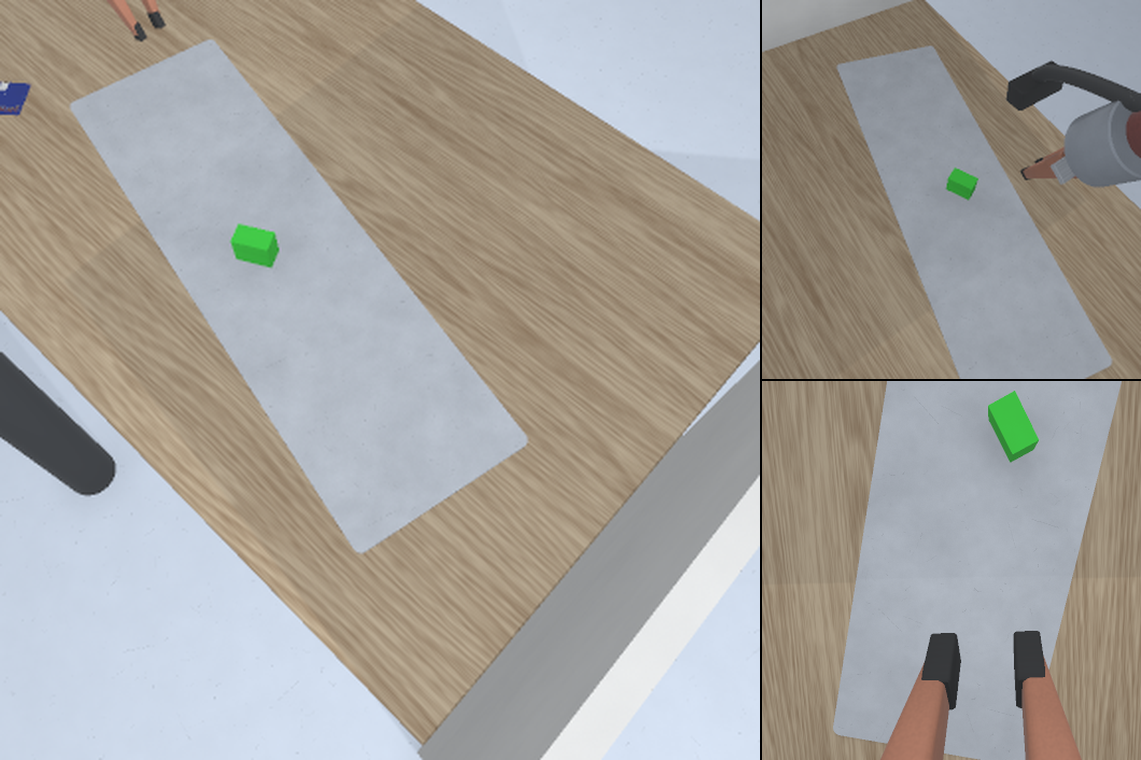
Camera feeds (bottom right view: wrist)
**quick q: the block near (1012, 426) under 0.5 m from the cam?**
Yes.

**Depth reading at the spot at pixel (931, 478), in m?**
0.305 m.

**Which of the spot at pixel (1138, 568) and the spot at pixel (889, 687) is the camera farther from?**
The spot at pixel (889, 687).

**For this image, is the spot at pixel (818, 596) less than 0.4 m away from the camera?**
Yes.

